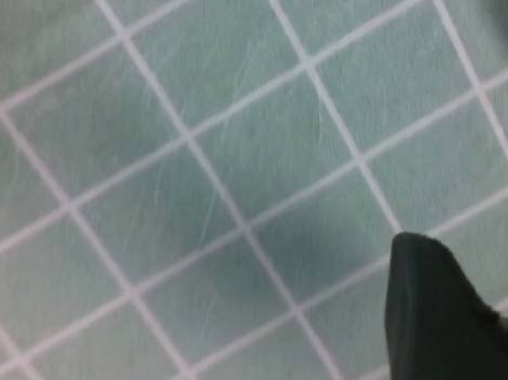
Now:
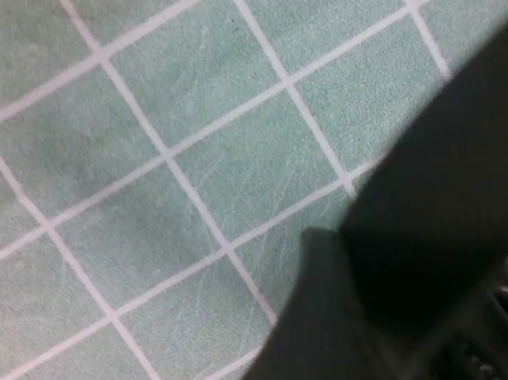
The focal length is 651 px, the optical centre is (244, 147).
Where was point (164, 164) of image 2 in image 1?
[121, 44]
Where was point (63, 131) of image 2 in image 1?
[12, 7]
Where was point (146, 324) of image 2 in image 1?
[104, 214]
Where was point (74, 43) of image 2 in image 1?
out of view
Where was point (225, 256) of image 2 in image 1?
[186, 144]
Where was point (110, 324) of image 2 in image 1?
[67, 214]
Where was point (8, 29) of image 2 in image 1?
out of view
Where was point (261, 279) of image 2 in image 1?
[223, 168]
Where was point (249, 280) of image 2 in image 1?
[211, 169]
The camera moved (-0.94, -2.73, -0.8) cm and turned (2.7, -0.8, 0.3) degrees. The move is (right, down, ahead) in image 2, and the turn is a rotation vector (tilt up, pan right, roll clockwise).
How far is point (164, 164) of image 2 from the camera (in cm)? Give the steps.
Match in image 1: (121, 44)
Lens distortion: small
With the camera's turn undone = (121, 44) rotated by (-2.7, 0.8, -0.3) degrees = (131, 76)
Shift in y = 76 - 164 = -88 px
Pixels from centre = 76 - 147 = -71 px
Depth = (focal length × move down - pixels from centre × move ahead) / shift = (651 × (-2.73) - (-71) × (-0.8)) / (-88) = (-1777.23 - 56.8) / (-88) = -1834.03 / (-88) = 20.8 cm
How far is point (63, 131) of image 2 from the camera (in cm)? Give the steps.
Match in image 1: (12, 7)
Lens distortion: small
With the camera's turn undone = (12, 7) rotated by (-2.7, 0.8, -0.3) degrees = (24, 41)
Shift in y = 41 - 131 = -90 px
Pixels from centre = 41 - 147 = -106 px
Depth = (focal length × move down - pixels from centre × move ahead) / shift = (651 × (-2.73) - (-106) × (-0.8)) / (-90) = (-1777.23 - 84.8) / (-90) = -1862.03 / (-90) = 20.7 cm
